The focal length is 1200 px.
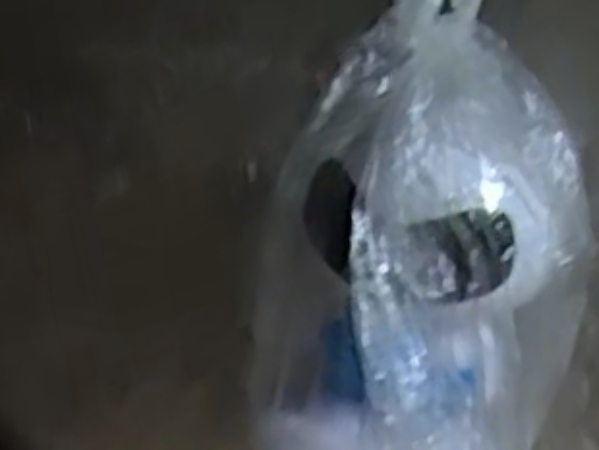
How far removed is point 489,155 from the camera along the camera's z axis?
1.015 feet

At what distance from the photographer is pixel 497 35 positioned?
32.7 cm

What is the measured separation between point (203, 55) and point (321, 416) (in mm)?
155

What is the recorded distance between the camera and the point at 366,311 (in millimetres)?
307

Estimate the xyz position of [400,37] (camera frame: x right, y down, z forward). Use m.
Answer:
(0.028, -0.052, 0.328)

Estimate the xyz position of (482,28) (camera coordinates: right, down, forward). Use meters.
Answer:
(0.050, -0.054, 0.327)

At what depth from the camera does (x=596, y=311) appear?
349 mm

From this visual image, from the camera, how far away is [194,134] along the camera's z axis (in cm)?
45.1

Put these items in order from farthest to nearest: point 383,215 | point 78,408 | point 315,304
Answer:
point 78,408 → point 315,304 → point 383,215

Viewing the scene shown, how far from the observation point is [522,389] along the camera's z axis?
0.337 meters

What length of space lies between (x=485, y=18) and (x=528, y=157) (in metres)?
0.046

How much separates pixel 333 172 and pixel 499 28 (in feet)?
0.208

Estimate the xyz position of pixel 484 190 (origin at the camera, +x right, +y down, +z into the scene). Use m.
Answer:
(0.047, -0.009, 0.308)

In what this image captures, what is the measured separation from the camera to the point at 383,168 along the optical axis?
0.311 metres

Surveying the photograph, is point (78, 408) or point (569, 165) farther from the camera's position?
point (78, 408)

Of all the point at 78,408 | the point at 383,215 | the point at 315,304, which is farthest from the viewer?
the point at 78,408

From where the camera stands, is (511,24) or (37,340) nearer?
(511,24)

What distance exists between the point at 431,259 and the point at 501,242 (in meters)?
0.018

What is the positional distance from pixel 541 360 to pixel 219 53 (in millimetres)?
166

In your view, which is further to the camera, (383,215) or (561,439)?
(561,439)

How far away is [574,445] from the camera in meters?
0.364

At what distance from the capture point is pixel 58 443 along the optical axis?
1.790 ft

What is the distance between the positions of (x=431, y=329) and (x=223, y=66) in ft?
0.518
